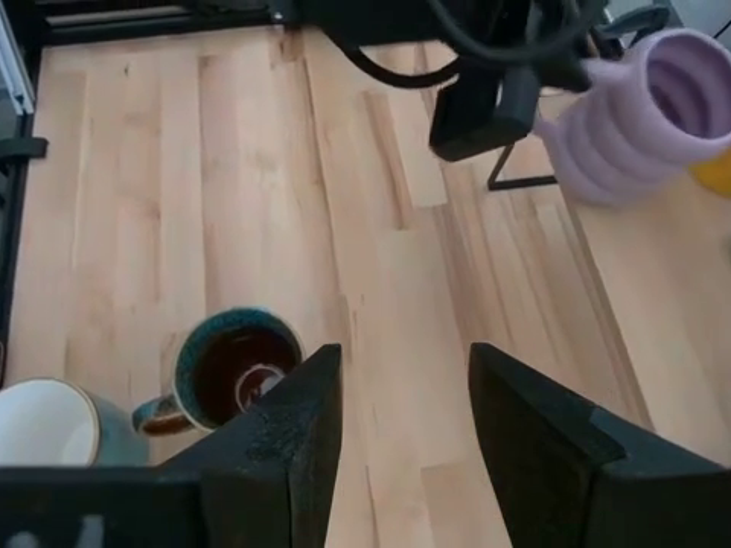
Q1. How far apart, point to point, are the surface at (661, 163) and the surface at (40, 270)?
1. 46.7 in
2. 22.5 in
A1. 2

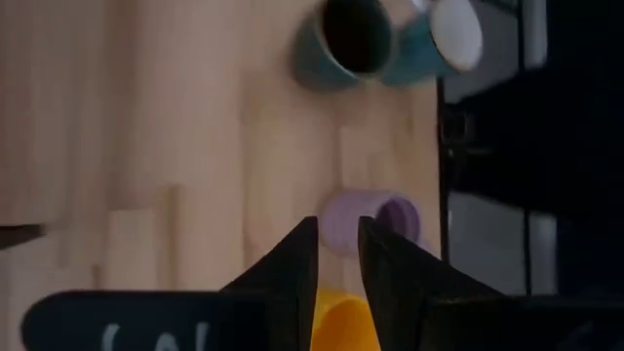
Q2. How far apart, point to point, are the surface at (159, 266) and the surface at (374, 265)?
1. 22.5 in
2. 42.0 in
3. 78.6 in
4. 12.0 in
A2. 4

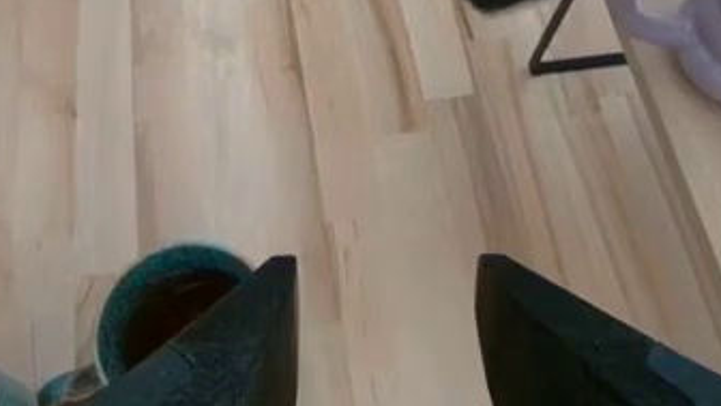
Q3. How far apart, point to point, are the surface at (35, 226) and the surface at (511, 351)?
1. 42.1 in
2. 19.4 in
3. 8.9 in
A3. 2

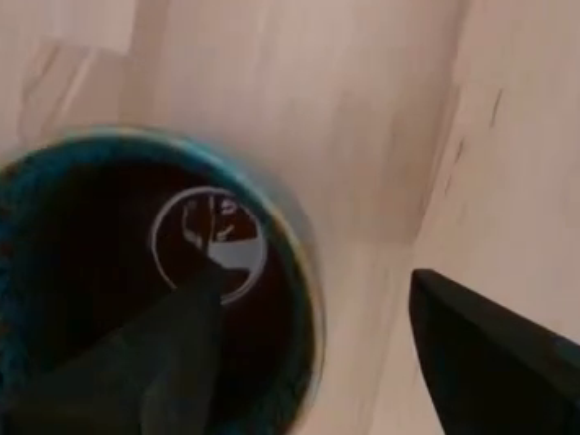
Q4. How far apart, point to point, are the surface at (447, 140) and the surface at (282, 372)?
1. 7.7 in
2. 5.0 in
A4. 2

